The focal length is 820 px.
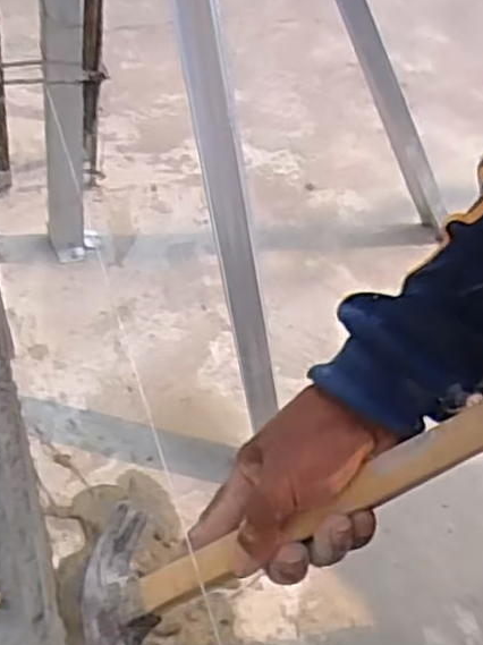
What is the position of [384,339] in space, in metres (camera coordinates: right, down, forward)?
(0.074, 0.009, 0.430)

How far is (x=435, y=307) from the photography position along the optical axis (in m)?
0.42

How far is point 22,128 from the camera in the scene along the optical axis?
1.22m

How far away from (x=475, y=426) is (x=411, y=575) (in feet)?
1.23

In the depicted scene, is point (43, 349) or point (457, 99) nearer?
point (43, 349)

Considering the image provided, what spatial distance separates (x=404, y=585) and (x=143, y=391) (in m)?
0.32

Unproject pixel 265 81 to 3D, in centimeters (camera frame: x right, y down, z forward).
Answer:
(4.1, -41.5, 144.6)

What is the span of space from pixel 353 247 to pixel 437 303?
65.9cm

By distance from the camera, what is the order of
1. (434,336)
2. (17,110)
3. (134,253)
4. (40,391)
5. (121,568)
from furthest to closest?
(17,110)
(134,253)
(40,391)
(121,568)
(434,336)

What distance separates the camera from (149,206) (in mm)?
1091

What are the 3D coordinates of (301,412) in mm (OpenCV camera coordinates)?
(32, 48, 435)

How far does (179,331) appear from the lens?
923 millimetres

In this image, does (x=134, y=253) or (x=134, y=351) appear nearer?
(x=134, y=351)

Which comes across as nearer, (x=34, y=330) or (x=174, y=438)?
(x=174, y=438)

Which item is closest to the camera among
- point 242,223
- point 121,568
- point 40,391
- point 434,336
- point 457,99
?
point 434,336

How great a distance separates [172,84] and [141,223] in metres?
0.41

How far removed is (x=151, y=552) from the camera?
69.8 cm

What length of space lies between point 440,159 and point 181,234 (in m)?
0.47

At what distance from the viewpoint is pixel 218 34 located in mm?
657

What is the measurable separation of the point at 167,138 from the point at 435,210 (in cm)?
41.7

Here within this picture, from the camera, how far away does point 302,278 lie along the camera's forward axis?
1.02 metres

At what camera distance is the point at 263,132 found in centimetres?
129.8

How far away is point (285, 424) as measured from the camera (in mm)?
435
